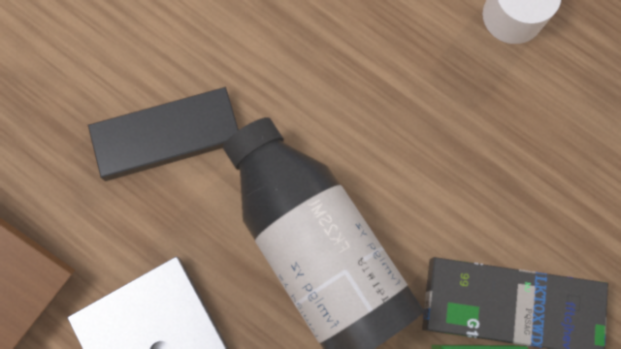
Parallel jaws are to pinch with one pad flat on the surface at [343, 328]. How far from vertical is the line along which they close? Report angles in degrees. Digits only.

31

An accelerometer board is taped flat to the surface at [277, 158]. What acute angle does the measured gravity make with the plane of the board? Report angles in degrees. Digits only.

59

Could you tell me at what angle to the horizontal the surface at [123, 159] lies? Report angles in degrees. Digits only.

0

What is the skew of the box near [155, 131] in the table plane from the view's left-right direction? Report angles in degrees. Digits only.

17

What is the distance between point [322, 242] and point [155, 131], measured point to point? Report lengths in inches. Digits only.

5

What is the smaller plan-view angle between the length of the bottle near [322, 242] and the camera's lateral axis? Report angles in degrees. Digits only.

57

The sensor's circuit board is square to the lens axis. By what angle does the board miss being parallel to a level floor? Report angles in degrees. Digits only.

12

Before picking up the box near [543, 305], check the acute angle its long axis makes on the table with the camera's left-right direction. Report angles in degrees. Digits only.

8

